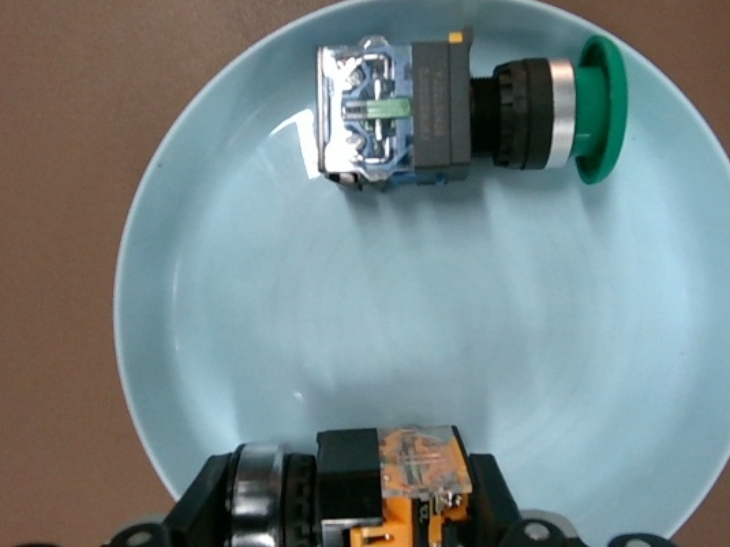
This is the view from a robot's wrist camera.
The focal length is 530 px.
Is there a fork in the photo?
No, there is no fork in the photo.

Depth of point <78, 303> from the viewer?
approx. 176mm

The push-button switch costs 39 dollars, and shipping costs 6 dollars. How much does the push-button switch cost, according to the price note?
The push-button switch costs 39 dollars.

How much larger is the depth of the light blue plate at <493, 326> than that of the orange switch at <418, 468>?
approx. 33mm

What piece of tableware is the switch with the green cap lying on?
Plate

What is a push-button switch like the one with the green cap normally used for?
It is normally pressed to control an electrical circuit, such as starting a machine.

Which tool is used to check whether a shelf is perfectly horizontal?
A spirit level

